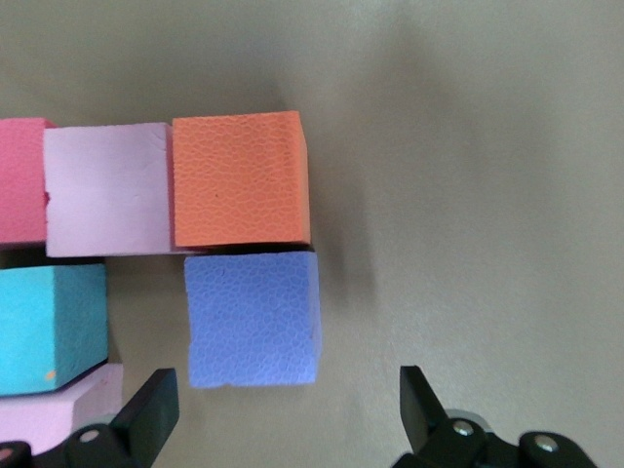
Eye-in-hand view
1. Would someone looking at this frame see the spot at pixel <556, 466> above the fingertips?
No.
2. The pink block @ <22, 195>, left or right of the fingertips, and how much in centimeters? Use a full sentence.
To line the gripper up with the pink block @ <22, 195>, it needs to move 12.4 cm left.
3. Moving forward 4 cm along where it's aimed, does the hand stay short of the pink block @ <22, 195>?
No.
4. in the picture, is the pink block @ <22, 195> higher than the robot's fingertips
Yes.
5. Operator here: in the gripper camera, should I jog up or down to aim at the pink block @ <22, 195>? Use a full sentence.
Going by the hand-eye camera, the hand must shift toward the pink block @ <22, 195> up.
